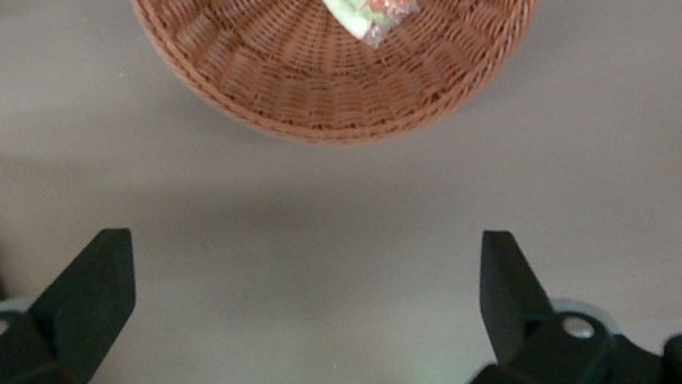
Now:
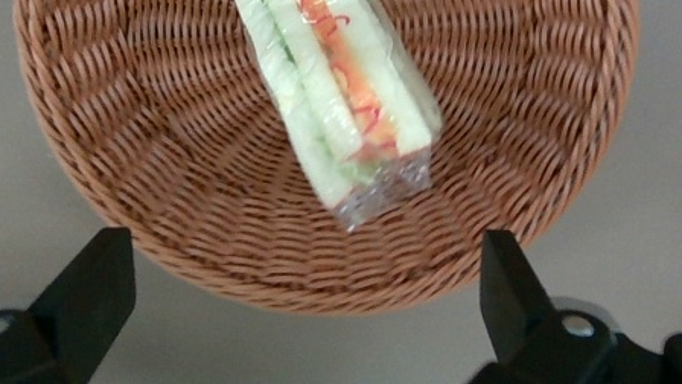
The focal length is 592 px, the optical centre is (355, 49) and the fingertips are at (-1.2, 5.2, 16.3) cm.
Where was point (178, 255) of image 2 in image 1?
[273, 121]
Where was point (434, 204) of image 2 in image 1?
[442, 49]
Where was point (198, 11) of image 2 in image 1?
out of view
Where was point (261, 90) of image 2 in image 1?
out of view
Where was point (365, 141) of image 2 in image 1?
out of view
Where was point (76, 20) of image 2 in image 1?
out of view
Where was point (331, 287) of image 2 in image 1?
[382, 119]
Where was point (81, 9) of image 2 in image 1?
out of view
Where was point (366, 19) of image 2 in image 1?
out of view
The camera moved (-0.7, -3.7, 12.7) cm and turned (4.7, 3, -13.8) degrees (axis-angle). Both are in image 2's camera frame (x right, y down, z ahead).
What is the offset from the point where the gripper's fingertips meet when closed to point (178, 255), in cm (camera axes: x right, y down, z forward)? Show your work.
Match in image 1: (273, 121)
Lens distortion: small
With the camera's turn undone = (273, 121) rotated by (-4.7, -3, 13.8) degrees = (219, 145)
Disparity in y = 145 - 255 = -110 px
Pixels from centre = 145 - 49 = 96 px
Depth = (focal length * move down - pixels from centre * move ahead) / disparity = (592 * (-3.7) - 96 * 12.7) / (-110) = (-2190.4 - 1219.2) / (-110) = -3409.6 / (-110) = 31.0 cm
Right of the camera = (x - centre x) * depth / focal length = (178 - 355) * 31.0 / 592 = -9.3 cm
Down from the camera = (y - centre y) * depth / focal length = (255 - 49) * 31.0 / 592 = 10.8 cm
Offset = (right, down, depth) - fingertips = (-9.3, 10.8, 31.0) - (-1.2, 5.2, 16.3) = (-8.1, 5.6, 14.7) cm
Would the fingertips close on that exact spot? no
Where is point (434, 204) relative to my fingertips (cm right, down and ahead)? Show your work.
Match in image 1: (442, 49)
Lens distortion: small
With the camera's turn undone = (442, 49) rotated by (-4.7, -3, 13.8) degrees = (403, 114)
Disparity in y = 114 - 204 = -90 px
Pixels from centre = 114 - 49 = 65 px
Depth = (focal length * move down - pixels from centre * move ahead) / disparity = (592 * (-3.7) - 65 * 12.7) / (-90) = (-2190.4 - 825.5) / (-90) = -3015.9 / (-90) = 33.5 cm
Right of the camera = (x - centre x) * depth / focal length = (434 - 355) * 33.5 / 592 = 4.5 cm
Down from the camera = (y - centre y) * depth / focal length = (204 - 49) * 33.5 / 592 = 8.8 cm
Offset = (right, down, depth) - fingertips = (4.5, 8.8, 33.5) - (-1.2, 5.2, 16.3) = (5.7, 3.6, 17.2) cm
Would the fingertips close on that exact spot? no
